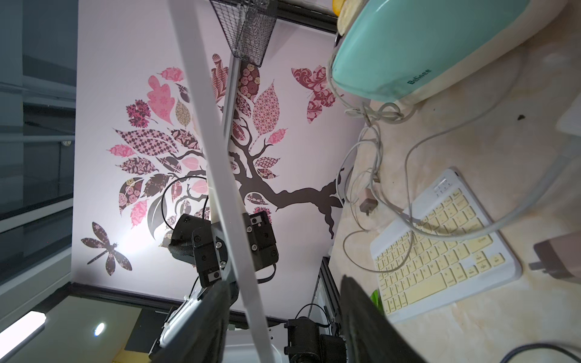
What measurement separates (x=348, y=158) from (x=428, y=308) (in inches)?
19.44

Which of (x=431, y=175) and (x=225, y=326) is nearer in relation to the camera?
(x=225, y=326)

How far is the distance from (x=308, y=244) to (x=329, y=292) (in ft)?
0.564

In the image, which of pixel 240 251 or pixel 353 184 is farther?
pixel 353 184

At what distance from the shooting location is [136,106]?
667mm

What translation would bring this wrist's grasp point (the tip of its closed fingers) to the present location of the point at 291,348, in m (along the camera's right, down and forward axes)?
(0.017, 0.297, 0.341)

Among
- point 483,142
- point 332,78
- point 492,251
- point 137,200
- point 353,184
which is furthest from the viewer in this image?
point 137,200

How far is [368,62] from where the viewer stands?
33.6 cm

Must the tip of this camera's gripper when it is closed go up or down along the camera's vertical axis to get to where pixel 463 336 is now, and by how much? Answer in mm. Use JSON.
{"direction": "down", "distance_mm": 135}

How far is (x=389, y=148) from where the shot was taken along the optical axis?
0.490 meters

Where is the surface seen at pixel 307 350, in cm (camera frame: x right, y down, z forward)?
(5.1, 34.5, 42.7)

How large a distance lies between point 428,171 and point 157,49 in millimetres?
797

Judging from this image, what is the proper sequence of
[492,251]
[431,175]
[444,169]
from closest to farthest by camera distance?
[492,251]
[444,169]
[431,175]

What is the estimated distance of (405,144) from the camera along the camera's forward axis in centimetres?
43.1

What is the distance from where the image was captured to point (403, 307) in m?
0.346

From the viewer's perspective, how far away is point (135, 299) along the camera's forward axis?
2.512ft

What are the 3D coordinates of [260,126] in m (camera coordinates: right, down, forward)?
(-0.077, -0.154, 0.703)

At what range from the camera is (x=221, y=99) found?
2.228 feet

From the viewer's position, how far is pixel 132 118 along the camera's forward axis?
2.208 ft

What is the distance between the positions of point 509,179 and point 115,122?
0.942 metres

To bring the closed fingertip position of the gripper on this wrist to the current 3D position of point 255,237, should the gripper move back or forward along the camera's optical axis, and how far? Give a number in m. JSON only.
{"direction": "forward", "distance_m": 0.165}

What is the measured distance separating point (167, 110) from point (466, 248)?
2.622 ft

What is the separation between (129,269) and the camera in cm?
76.9

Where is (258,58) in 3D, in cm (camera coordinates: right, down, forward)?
(-7.7, -33.8, 63.3)

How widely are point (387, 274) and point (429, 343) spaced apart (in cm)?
11.8

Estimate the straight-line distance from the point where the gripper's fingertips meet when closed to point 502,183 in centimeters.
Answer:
29.9

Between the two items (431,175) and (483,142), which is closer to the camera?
(483,142)
